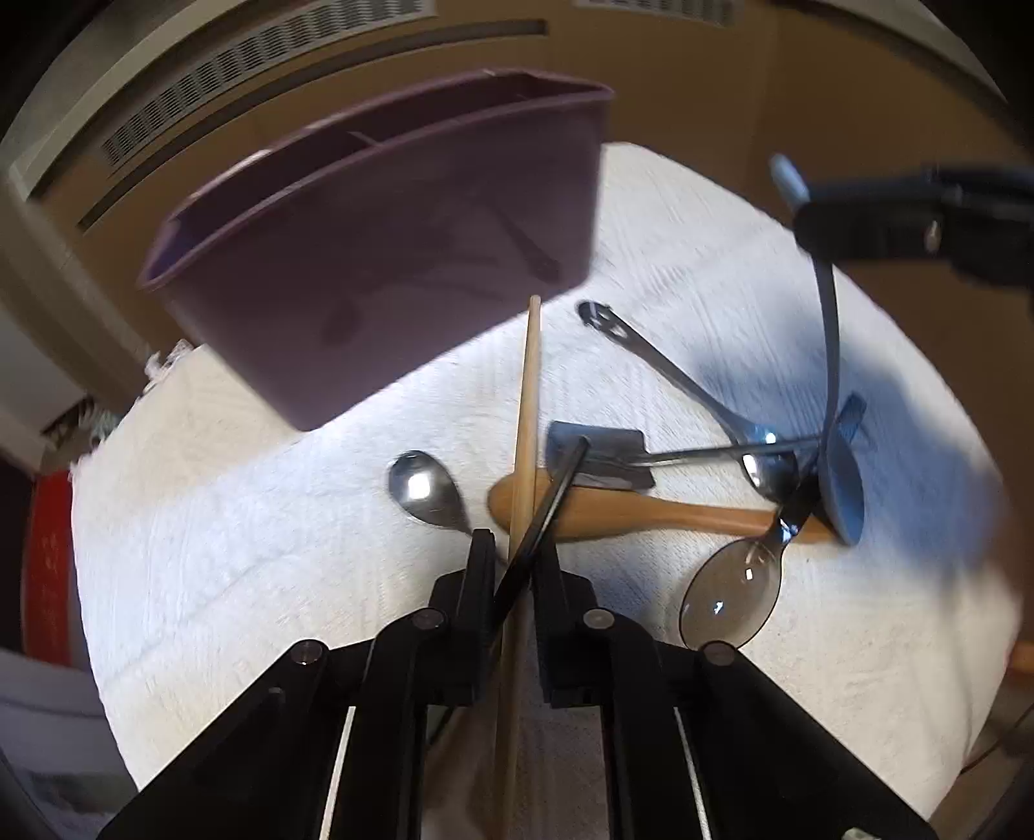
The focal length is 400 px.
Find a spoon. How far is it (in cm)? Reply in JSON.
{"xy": [421, 485], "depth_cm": 15.5}
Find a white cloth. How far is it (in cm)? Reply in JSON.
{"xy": [231, 535], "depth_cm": 15.0}
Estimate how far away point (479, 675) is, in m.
0.067
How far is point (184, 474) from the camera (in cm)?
16.6
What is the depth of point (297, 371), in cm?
14.2
